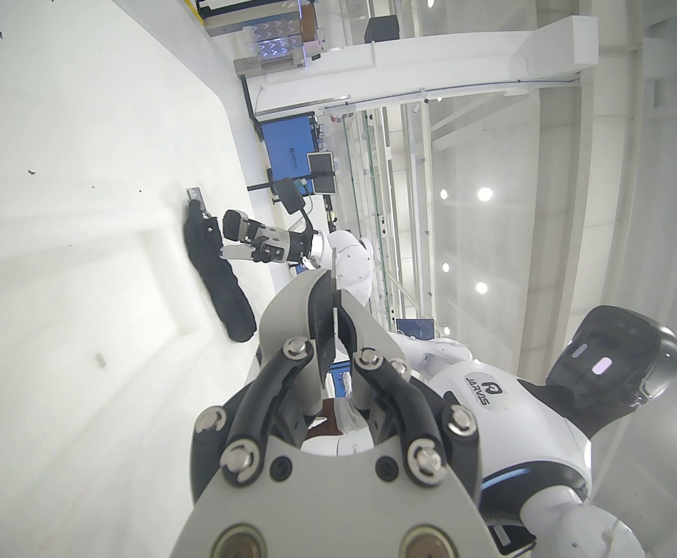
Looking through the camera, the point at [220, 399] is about 0.393 m away.
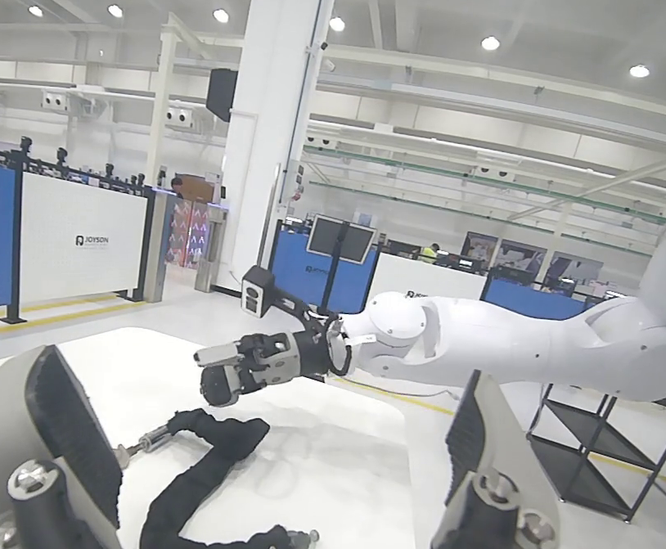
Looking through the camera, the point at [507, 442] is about 0.095 m away.
